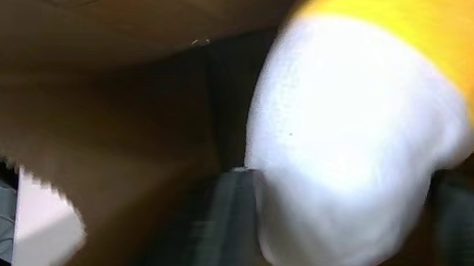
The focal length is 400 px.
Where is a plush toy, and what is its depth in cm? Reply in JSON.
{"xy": [386, 77], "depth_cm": 8.1}
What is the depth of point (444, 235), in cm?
8.1
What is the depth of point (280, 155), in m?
0.085
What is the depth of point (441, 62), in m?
0.083
